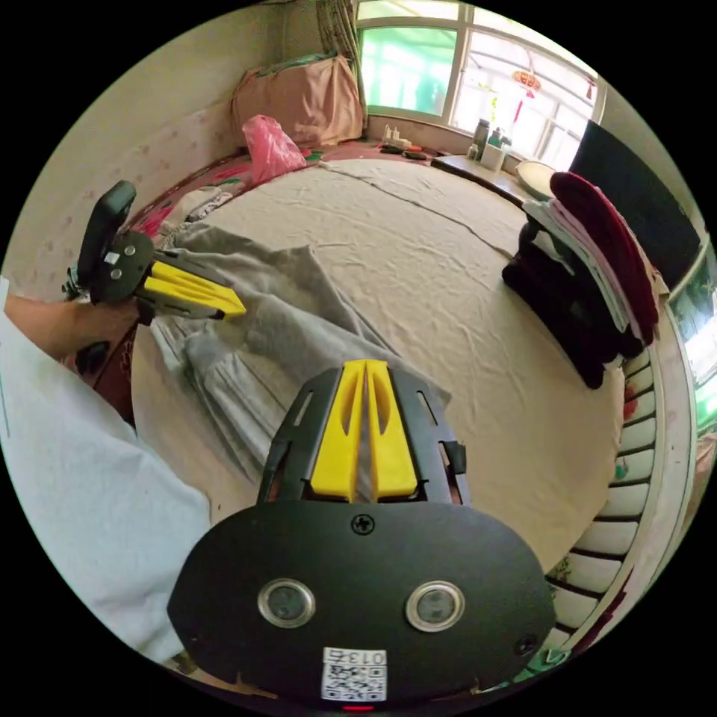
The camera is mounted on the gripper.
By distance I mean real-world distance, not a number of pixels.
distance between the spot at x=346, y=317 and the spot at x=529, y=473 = 38.4 centimetres.
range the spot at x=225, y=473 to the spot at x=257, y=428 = 8.6 centimetres.
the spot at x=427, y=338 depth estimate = 32.4 centimetres.
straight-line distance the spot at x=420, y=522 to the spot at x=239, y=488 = 28.0 centimetres.
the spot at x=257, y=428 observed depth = 24.4 centimetres.
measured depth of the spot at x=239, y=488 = 22.2 centimetres.
